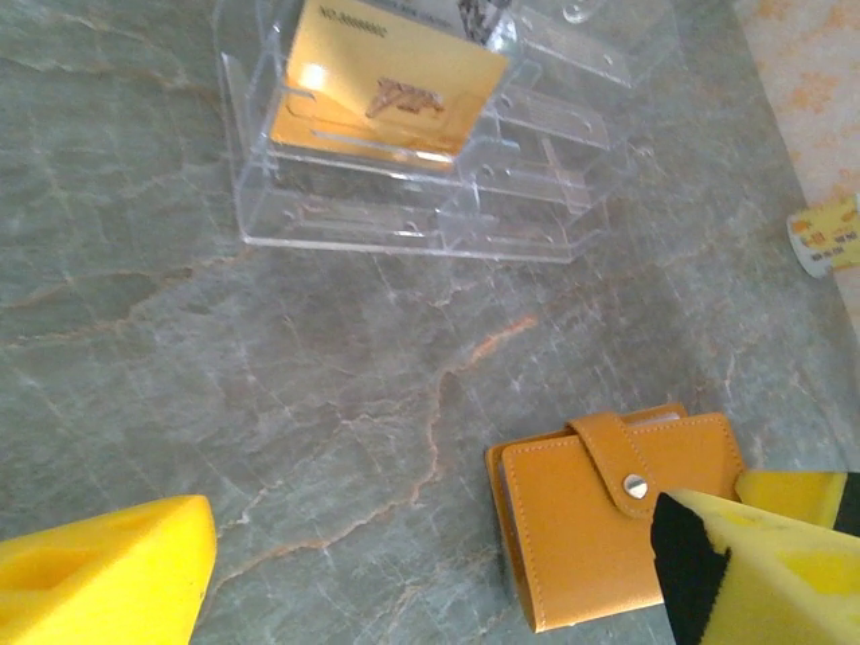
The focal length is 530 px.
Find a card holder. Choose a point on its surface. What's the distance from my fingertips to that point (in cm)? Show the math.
Where the fingertips would meet: at (430, 519), depth ≈ 9.4 cm
Card holder: at (578, 489), depth ≈ 22.6 cm
Ahead = object depth - fingertip depth = 22.6 - 9.4 = 13.2 cm
Right of the fingertips ≈ 6.5 cm
Down from the fingertips ≈ 3.6 cm
Straight-line distance = √(ahead² + right² + down²) = √(13.2² + 6.5² + 3.6²) = 15.1 cm
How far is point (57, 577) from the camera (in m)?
0.074
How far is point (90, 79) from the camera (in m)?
0.187
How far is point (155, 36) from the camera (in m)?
0.206
